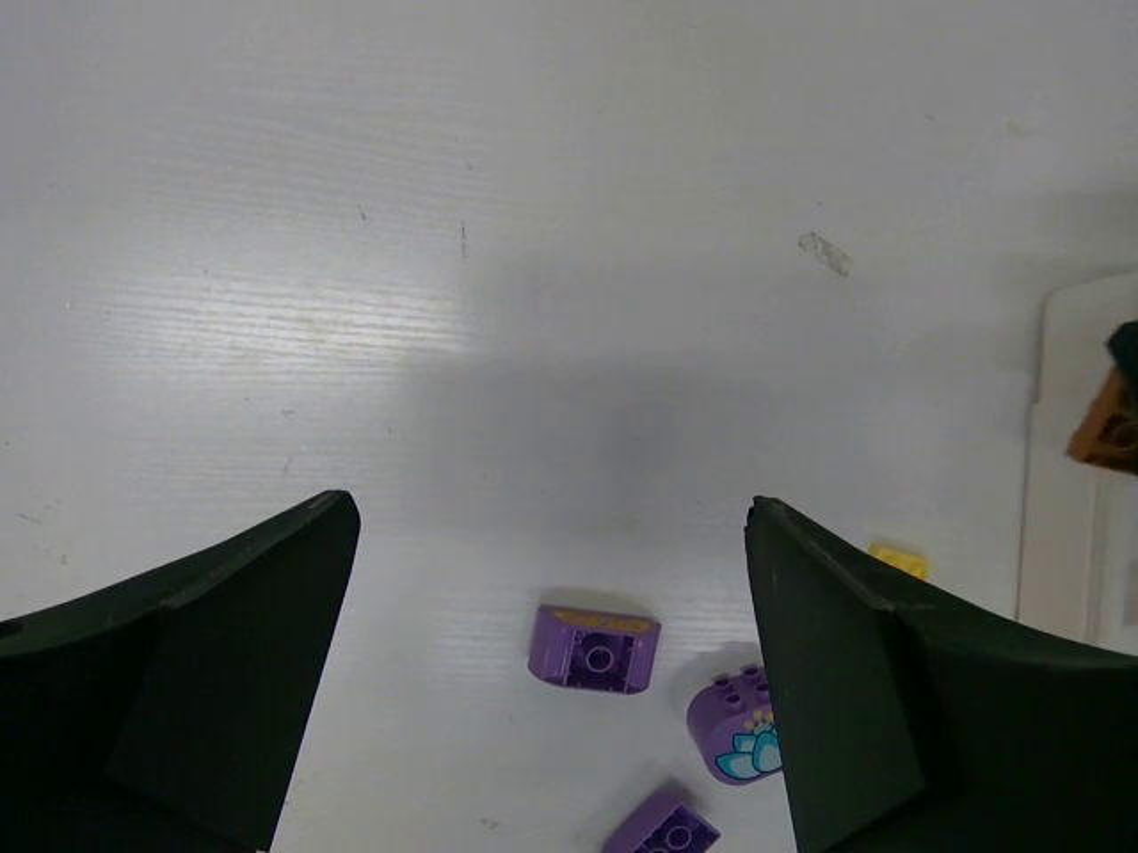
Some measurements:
longest side of the purple lego at (x=587, y=649):
6 cm
the purple lego at (x=587, y=649) depth estimate:
33 cm
the brown lego at (x=1105, y=443) depth estimate:
29 cm
estimated width of the purple lego at (x=587, y=649):
4 cm
viewer distance to the purple brick at (x=665, y=825):
35 cm
